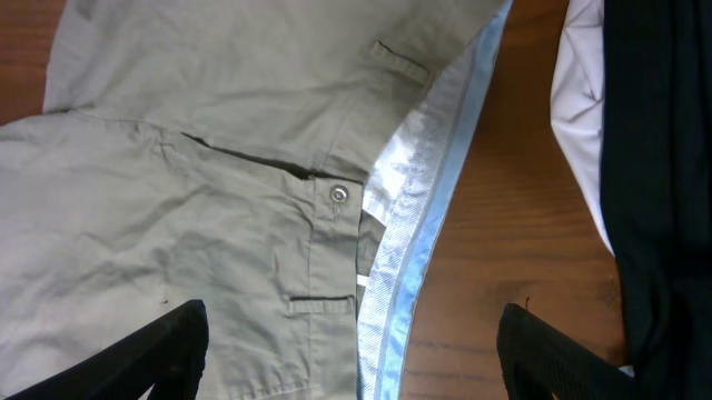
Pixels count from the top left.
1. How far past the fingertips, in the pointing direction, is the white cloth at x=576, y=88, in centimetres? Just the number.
19.9
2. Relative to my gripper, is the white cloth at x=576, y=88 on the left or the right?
right
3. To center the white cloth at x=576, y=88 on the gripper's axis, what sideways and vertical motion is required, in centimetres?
right: 16.1, then up: 3.6
